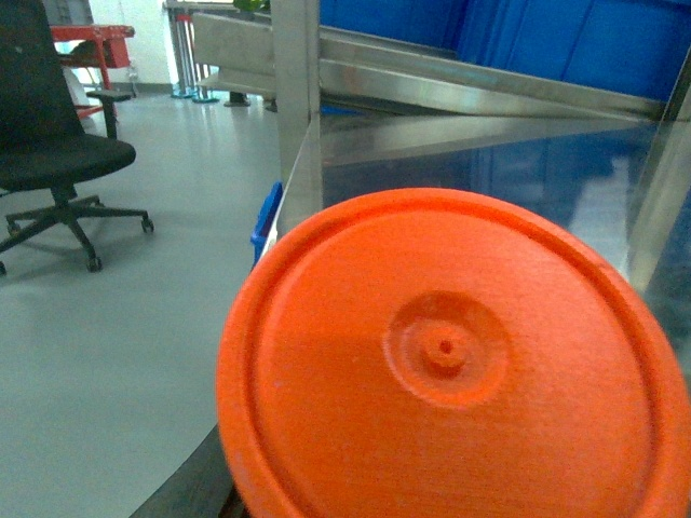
- Looking at this photo, would you say the spot at (457, 119) is nearer to the camera than the point at (448, 367)? Return a boolean.
= false
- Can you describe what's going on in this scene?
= A round orange object fills much of the foreground, close to the camera. Behind it are shiny metal surfaces and a post, with blue panels at the upper right. A black office chair stands on a smooth grey floor at the left, with some red equipment farther back.
- Along the viewing direction, how far away is the steel post at (295, 97)? Give it in millimeters.
= 666
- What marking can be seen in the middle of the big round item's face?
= A circular recess with a small raised nub
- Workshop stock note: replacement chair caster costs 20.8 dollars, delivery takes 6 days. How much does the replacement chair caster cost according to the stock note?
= 20.8 dollars
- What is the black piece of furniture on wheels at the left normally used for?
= It is normally used for sitting on, for example while working at a desk.
